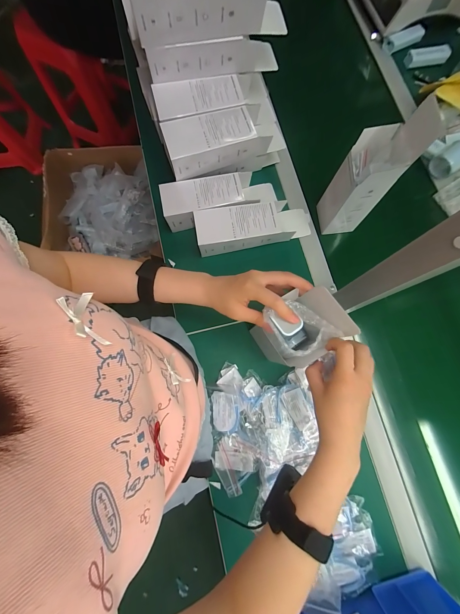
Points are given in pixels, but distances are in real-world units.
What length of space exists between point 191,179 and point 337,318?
40.3 centimetres

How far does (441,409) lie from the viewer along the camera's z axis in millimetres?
821

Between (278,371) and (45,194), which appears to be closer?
(278,371)

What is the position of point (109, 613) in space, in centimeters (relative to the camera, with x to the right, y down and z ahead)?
(-6.6, 16.9, 14.0)

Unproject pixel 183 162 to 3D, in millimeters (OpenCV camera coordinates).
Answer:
(-85, -265, 467)

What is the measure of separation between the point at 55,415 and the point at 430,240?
1.109 feet

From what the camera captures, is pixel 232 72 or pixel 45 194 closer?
pixel 232 72

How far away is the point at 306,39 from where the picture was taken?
36.64 inches

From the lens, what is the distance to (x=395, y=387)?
92.3 centimetres

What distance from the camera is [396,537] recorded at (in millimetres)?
467

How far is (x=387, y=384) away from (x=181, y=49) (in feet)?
3.616

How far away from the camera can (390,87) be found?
747mm

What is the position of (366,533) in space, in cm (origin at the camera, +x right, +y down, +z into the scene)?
(22.9, 38.1, 42.8)

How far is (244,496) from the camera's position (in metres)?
0.443

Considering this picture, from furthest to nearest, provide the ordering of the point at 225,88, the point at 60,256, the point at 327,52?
the point at 327,52 → the point at 225,88 → the point at 60,256

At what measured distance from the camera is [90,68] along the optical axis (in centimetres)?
118.2

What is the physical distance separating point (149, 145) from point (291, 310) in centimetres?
53.5

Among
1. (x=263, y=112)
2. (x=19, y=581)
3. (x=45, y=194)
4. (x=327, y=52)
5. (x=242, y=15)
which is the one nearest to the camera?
(x=19, y=581)

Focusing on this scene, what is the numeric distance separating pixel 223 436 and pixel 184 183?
1.621 feet

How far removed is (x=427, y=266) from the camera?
260 mm

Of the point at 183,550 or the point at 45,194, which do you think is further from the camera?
the point at 45,194

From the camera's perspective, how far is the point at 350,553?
40.8cm

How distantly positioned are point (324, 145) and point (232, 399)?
1057mm
